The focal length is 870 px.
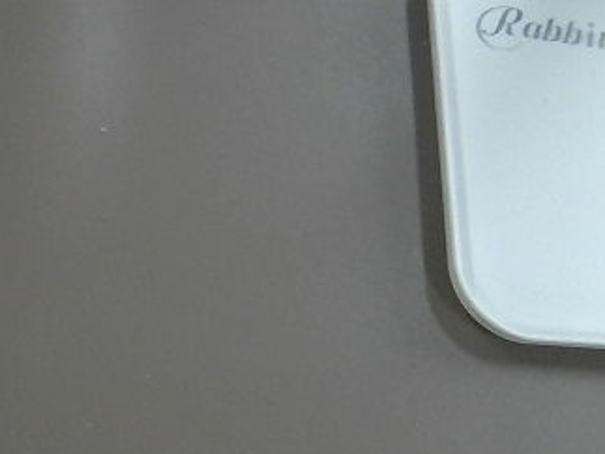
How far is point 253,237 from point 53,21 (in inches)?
5.25

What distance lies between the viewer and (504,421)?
370 millimetres

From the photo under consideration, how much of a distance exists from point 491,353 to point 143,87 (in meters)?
0.191

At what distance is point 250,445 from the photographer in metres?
0.333

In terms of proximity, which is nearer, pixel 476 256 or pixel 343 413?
pixel 343 413

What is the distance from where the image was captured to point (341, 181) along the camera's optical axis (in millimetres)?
398

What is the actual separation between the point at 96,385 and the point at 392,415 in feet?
0.396

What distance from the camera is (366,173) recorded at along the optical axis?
0.404m

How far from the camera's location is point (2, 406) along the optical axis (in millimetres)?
312

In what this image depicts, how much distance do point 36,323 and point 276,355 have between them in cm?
9.7

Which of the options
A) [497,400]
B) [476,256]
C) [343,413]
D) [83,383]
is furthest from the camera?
[476,256]

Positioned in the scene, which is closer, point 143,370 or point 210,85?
point 143,370

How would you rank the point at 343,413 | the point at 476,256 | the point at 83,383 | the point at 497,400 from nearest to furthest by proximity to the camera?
the point at 83,383 < the point at 343,413 < the point at 497,400 < the point at 476,256

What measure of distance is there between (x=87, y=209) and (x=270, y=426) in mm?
117

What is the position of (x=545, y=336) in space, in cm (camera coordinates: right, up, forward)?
(10.3, -4.7, 38.0)

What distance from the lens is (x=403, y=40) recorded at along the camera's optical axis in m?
0.444

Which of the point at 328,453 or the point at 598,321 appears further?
the point at 598,321

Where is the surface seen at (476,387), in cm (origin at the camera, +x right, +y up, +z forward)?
(7.3, -6.8, 37.3)

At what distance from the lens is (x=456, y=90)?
1.433 feet

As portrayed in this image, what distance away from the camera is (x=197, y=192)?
0.375 meters

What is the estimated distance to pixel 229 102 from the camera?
1.311 feet

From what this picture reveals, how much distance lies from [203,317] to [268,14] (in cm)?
15.9

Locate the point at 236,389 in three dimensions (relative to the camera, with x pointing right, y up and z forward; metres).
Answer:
(-0.026, -0.064, 0.341)
